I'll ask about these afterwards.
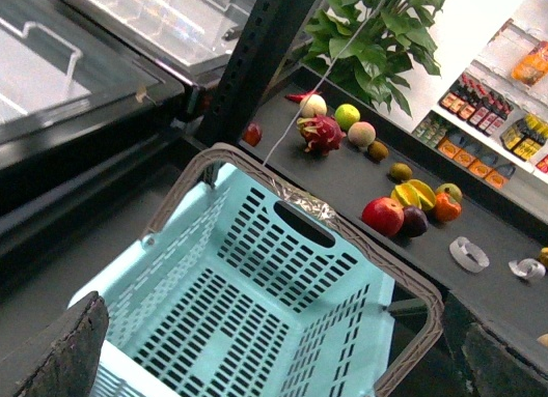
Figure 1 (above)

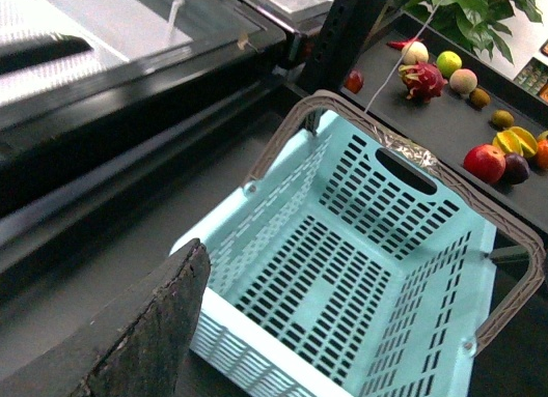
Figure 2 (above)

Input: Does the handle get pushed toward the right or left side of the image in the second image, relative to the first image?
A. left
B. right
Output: B. right
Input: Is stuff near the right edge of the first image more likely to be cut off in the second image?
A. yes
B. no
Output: A. yes
